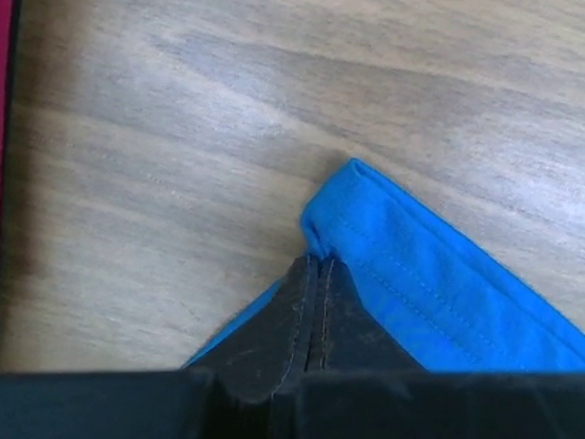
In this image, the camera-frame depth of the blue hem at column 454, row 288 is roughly 14.8 cm.
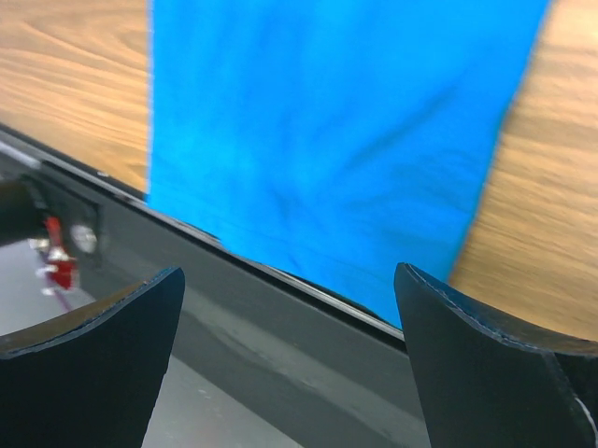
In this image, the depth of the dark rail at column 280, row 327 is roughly 25.1 cm.
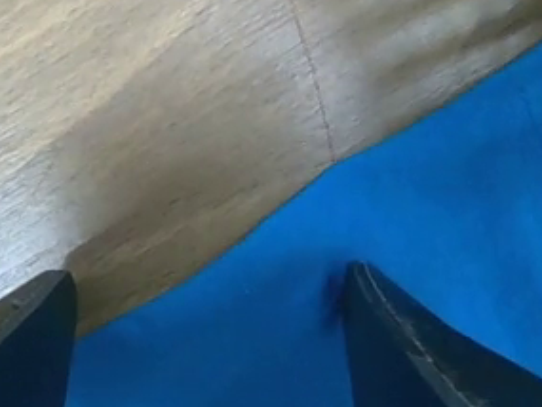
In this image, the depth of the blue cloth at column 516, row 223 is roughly 15.4 cm.
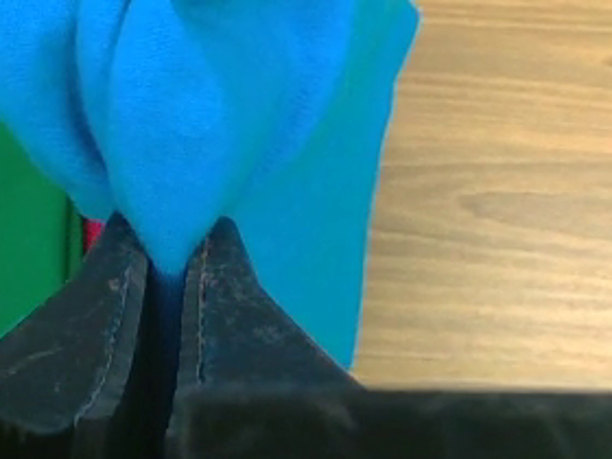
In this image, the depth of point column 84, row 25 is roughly 11.7 cm.
